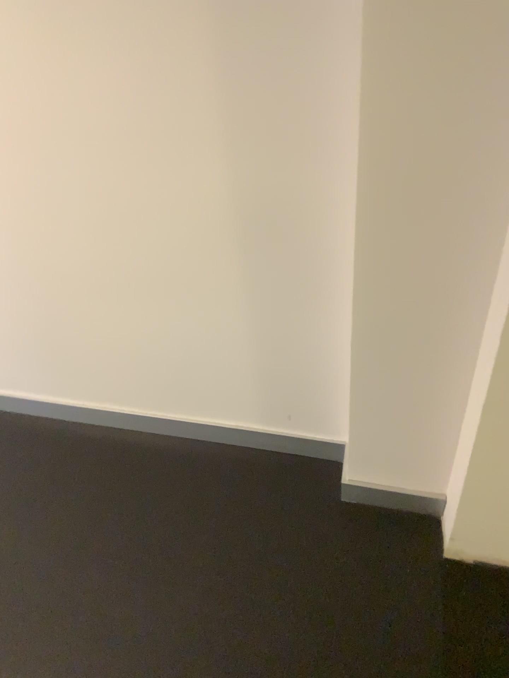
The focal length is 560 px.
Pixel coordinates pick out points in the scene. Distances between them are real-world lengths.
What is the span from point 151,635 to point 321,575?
422mm

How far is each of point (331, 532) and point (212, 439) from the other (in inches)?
18.0

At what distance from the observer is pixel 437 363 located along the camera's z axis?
3.82 ft

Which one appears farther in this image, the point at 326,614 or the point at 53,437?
the point at 53,437

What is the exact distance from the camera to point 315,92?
3.24 ft

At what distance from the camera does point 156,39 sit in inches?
39.6

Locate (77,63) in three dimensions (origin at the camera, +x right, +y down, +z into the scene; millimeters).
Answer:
(-340, -522, 1071)

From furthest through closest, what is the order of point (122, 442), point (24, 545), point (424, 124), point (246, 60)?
point (122, 442)
point (24, 545)
point (246, 60)
point (424, 124)

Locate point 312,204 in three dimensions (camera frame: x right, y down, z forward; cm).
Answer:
(12, -27, 113)

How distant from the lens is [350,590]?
4.39 feet

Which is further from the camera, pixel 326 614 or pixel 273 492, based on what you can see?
pixel 273 492

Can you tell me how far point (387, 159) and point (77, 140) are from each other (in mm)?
659

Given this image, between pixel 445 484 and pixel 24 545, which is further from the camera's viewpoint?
pixel 24 545

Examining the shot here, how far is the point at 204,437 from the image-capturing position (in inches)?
67.4

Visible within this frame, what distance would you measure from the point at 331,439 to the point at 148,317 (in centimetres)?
61

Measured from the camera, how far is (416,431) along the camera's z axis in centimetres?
131

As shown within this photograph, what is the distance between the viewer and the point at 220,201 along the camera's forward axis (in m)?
1.18

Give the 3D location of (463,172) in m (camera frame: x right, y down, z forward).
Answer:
(0.33, -0.26, 0.90)

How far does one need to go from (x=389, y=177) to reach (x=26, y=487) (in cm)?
135

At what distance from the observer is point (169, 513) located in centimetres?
154

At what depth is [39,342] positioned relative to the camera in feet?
5.39

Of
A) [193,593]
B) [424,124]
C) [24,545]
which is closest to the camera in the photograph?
[424,124]

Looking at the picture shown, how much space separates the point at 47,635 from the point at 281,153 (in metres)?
1.21
